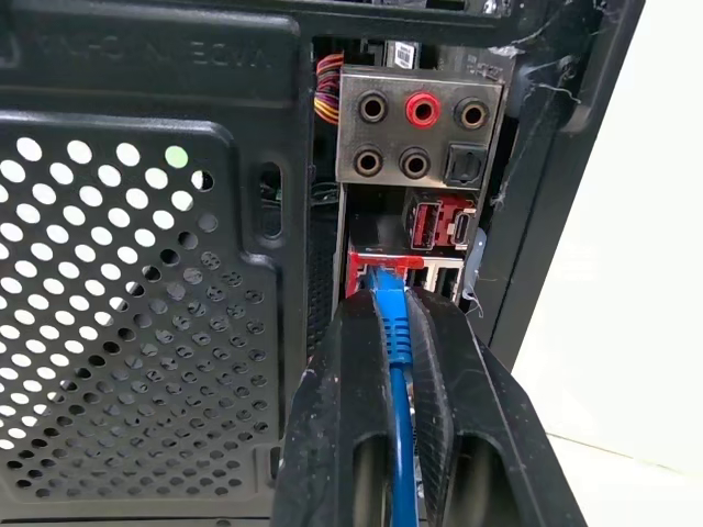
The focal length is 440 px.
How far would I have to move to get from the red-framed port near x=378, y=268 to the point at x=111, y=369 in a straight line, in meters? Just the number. 0.090
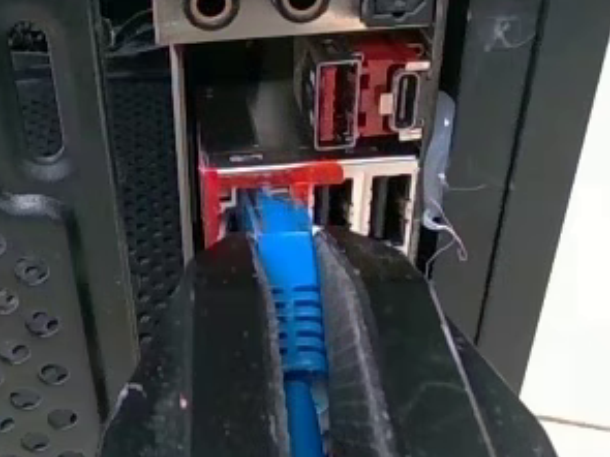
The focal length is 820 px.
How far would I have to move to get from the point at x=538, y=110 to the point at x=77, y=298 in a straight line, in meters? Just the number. 0.075
